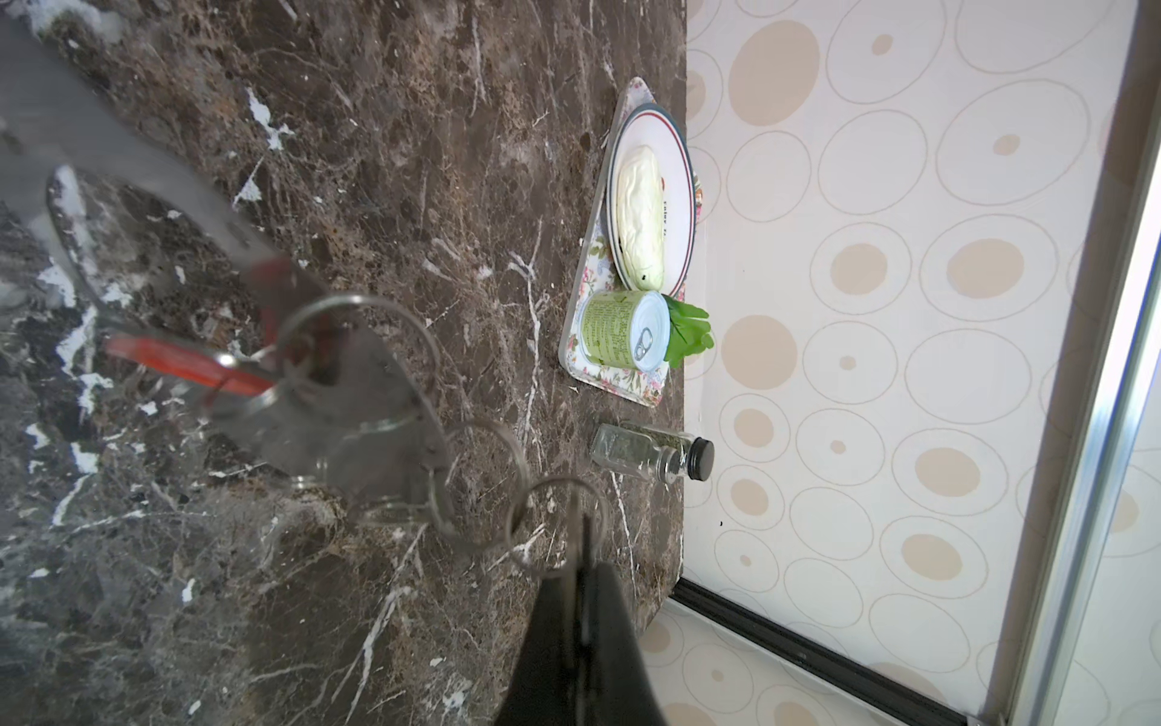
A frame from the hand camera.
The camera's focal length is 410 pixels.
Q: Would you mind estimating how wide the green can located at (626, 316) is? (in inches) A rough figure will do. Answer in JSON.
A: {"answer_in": 4}
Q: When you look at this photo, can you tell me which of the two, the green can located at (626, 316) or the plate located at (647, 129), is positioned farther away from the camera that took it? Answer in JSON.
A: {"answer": "plate"}
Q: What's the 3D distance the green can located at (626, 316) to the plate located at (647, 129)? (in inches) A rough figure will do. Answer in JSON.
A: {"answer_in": 8}
